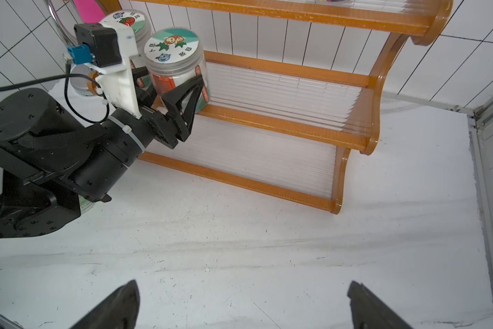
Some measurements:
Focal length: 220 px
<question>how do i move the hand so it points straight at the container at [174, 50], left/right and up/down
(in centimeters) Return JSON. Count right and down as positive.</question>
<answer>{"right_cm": -9.4, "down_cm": -9.5}</answer>
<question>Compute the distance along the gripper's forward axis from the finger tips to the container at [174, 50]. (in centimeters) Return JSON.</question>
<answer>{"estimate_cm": 26.8}</answer>
